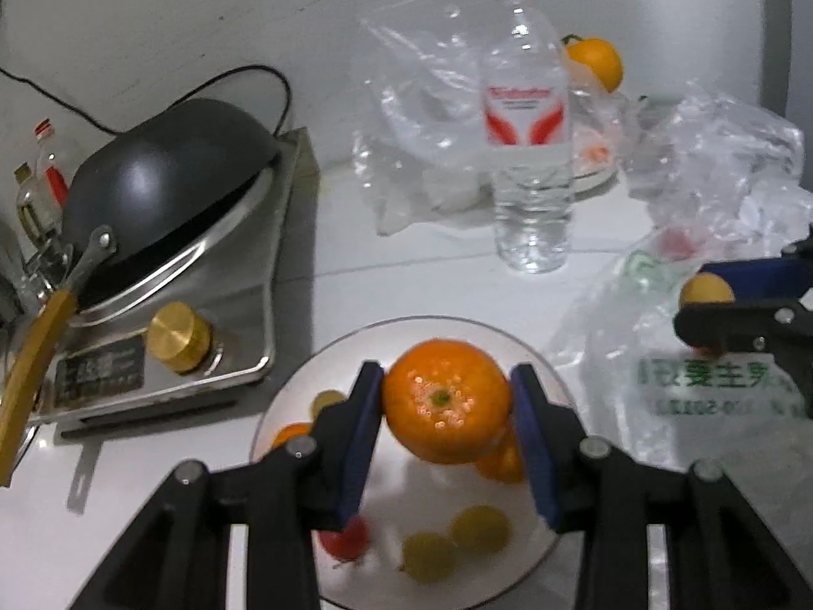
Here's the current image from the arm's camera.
Query: With the orange fruit @ (445, 389) as the fixed target, is the white plate @ (410, 495) moved down or up in the image?
[A] up [B] down
Result: A
Query: With respect to the orange fruit @ (445, 389), where is the white plate @ (410, 495) in depth from the camera: farther or closer?
[A] farther [B] closer
Result: A
Query: Is a gripper opening of 2 centimeters too small to fit around the orange fruit @ (445, 389)?
[A] No [B] Yes
Result: B
